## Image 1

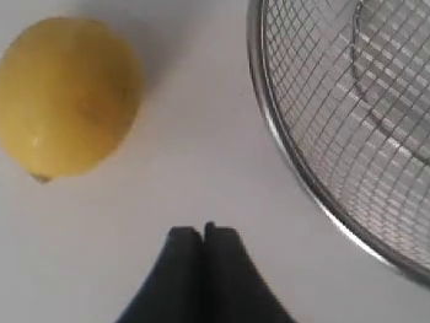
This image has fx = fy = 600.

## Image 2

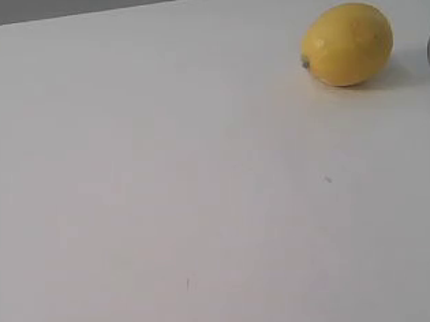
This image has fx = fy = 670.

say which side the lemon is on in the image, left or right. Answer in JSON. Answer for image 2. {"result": "right"}
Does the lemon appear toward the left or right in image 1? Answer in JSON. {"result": "left"}
